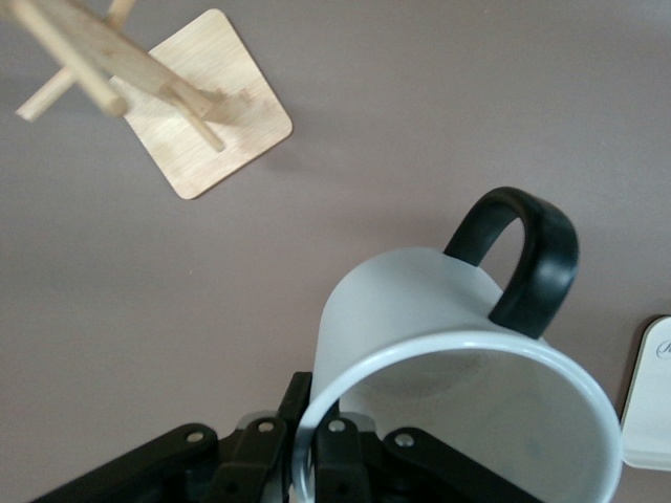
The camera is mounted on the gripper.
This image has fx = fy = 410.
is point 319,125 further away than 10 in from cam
yes
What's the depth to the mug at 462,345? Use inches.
From the lens, the mug at 462,345 is about 4.0 in away.
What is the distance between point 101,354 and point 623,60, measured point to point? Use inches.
Point 623,60 lies at a distance from point 101,354 of about 29.3 in.
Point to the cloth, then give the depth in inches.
I can't spot any cloth.
